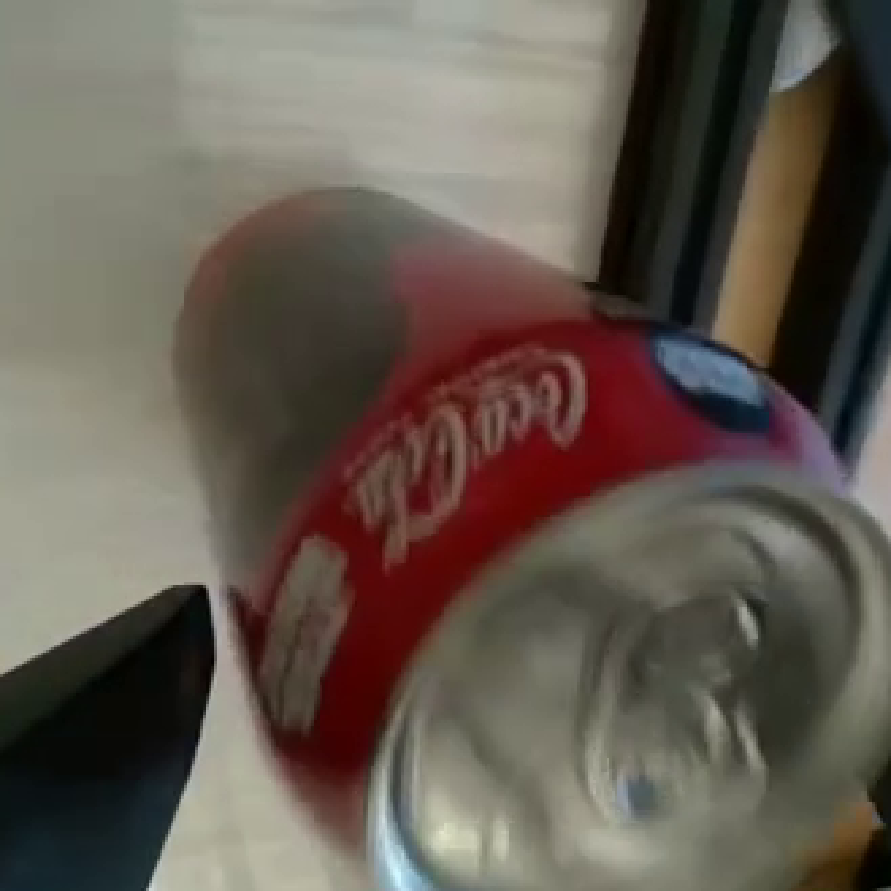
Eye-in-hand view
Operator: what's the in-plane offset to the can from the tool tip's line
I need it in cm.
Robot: 0.0 centimeters to the right; 2.2 centimeters up
